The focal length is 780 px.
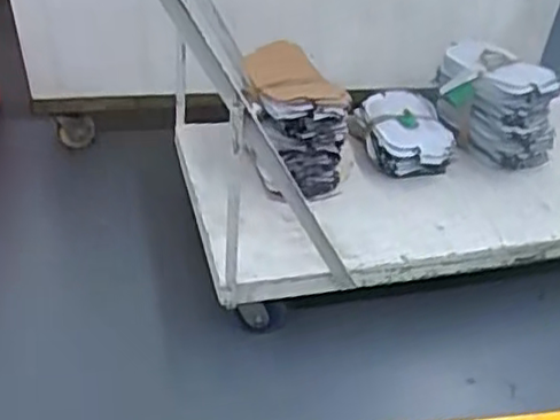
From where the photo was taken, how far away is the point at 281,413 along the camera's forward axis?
158.3 centimetres

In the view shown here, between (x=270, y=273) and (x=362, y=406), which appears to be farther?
(x=362, y=406)

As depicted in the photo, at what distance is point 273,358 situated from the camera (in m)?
1.561

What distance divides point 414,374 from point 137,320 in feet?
2.032

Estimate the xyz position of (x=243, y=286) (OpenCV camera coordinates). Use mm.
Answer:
(-65, 138, 1412)

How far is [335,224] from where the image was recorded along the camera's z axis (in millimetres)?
1552

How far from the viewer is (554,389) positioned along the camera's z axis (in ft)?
4.822

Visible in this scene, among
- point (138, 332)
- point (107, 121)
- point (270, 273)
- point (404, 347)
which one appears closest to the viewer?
point (270, 273)

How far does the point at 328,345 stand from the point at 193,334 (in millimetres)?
286

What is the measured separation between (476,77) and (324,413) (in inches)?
30.68

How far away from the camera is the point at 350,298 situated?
1.546 metres

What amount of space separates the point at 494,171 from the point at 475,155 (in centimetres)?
5.7

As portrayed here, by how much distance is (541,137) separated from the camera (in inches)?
65.52

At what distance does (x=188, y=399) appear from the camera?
1647mm

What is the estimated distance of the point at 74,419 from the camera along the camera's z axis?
5.858 ft

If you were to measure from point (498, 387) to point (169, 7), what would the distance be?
0.924 meters

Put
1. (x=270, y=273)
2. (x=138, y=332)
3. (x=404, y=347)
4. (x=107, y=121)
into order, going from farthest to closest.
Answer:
(x=107, y=121), (x=138, y=332), (x=404, y=347), (x=270, y=273)

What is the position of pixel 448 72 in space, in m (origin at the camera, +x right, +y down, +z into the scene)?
(0.365, -0.298, 1.677)

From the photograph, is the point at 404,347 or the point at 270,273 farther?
the point at 404,347

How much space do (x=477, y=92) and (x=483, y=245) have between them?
1.231 ft

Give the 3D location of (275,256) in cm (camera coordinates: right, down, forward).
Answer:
(-0.8, 8.9, 149.9)

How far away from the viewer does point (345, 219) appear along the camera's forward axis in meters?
1.561
